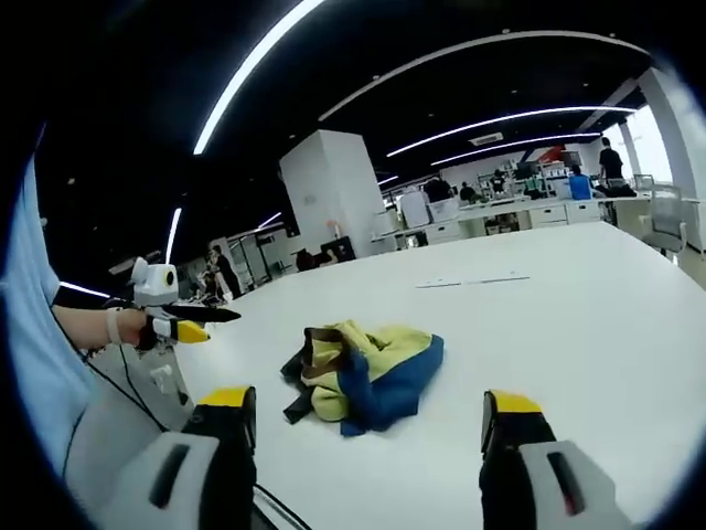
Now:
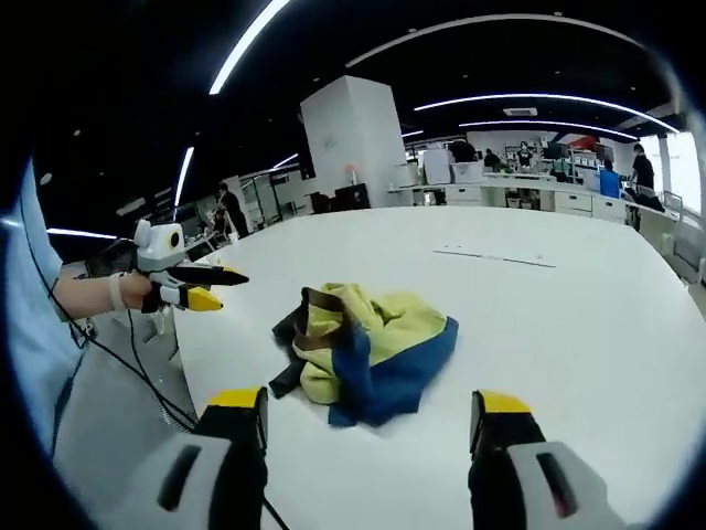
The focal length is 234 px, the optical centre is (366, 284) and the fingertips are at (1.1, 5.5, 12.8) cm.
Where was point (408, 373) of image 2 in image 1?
[403, 384]
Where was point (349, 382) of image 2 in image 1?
[354, 397]
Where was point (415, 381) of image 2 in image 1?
[411, 390]
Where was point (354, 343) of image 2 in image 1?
[354, 364]
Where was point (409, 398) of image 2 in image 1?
[408, 403]
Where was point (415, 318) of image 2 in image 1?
[404, 340]
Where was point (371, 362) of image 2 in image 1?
[370, 378]
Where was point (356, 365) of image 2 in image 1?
[358, 381]
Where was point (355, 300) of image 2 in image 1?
[352, 332]
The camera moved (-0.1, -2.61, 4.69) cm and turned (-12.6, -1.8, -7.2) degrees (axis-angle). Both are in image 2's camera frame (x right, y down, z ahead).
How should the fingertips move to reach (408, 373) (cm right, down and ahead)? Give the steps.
Match in image 1: (403, 384)
Lens distortion: small
Corrected for the turn = (403, 384) rotated by (12.6, 1.8, 7.2) degrees = (399, 332)
Shift in y = 332 - 373 = -41 px
Pixels from centre = 332 - 284 = 48 px
Depth = (focal length * move down - pixels from centre * move ahead) / shift = (234 * (-2.61) - 48 * 4.69) / (-41) = (-610.74 - 225.12) / (-41) = -835.86 / (-41) = 20.4 cm
Right of the camera ≈ 4.0 cm
Down from the camera ≈ 8.4 cm
Offset = (right, down, depth) - fingertips = (4.0, 8.4, 20.4) - (1.1, 5.5, 12.8) = (2.9, 2.9, 7.6) cm
Would closing now pinch that exact spot? no
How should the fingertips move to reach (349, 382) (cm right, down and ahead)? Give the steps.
Match in image 1: (354, 397)
Lens distortion: small
Corrected for the turn = (354, 397) rotated by (12.6, 1.8, 7.2) degrees = (352, 337)
Shift in y = 337 - 382 = -45 px
Pixels from centre = 337 - 284 = 53 px
Depth = (focal length * move down - pixels from centre * move ahead) / shift = (234 * (-2.61) - 53 * 4.69) / (-45) = (-610.74 - 248.57) / (-45) = -859.31 / (-45) = 19.1 cm
Right of the camera ≈ -1.5 cm
Down from the camera ≈ 8.6 cm
Offset = (right, down, depth) - fingertips = (-1.5, 8.6, 19.1) - (1.1, 5.5, 12.8) = (-2.6, 3.1, 6.3) cm
Would closing now pinch that exact spot? no
